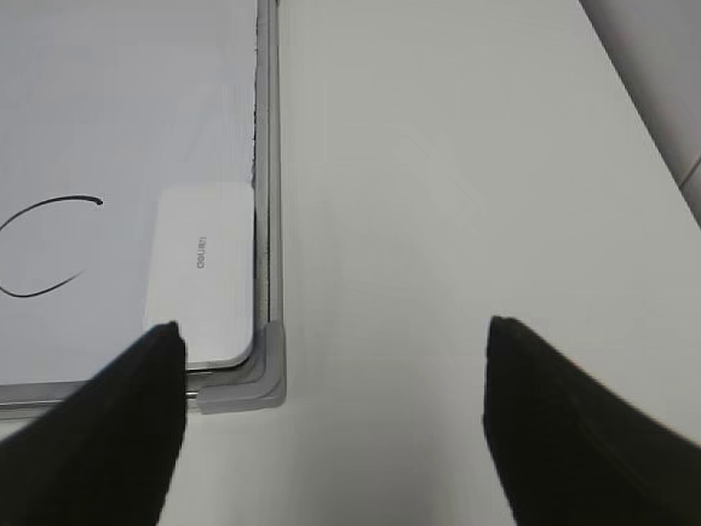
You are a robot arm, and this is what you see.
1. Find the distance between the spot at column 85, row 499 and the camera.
I'd say 7.4 centimeters.
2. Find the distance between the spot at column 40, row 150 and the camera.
I'd say 44.3 centimeters.
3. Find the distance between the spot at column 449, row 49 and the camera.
I'd say 54.6 centimeters.
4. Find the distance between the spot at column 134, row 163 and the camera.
I'd say 43.8 centimeters.
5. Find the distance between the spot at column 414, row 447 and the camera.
I'd say 33.3 centimeters.
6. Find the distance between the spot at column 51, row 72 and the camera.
I'd say 49.5 centimeters.
